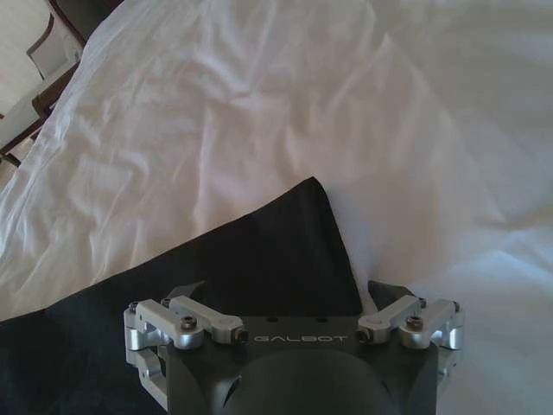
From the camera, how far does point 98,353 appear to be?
0.928 feet

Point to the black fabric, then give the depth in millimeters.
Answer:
(242, 268), 245 millimeters

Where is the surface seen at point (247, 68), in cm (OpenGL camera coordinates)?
(-3.3, 18.7, -44.6)

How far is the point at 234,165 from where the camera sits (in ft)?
1.119

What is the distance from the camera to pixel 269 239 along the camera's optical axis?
24.5cm

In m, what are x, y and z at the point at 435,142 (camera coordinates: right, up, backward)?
(0.104, 0.044, -0.216)

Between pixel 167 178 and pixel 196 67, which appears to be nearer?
pixel 167 178

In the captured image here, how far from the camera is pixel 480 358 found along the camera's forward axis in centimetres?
14.9

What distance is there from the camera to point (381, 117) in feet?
0.838

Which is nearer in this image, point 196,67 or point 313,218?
point 313,218

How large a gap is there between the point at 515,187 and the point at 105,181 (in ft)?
1.620

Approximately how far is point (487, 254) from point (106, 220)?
41.5 centimetres

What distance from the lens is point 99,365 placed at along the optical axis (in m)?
0.275

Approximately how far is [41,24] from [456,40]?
397.2 centimetres

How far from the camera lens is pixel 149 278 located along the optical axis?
0.292 m

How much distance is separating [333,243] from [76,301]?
272 millimetres

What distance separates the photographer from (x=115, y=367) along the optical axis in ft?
0.863

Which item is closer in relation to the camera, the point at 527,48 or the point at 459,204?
the point at 459,204
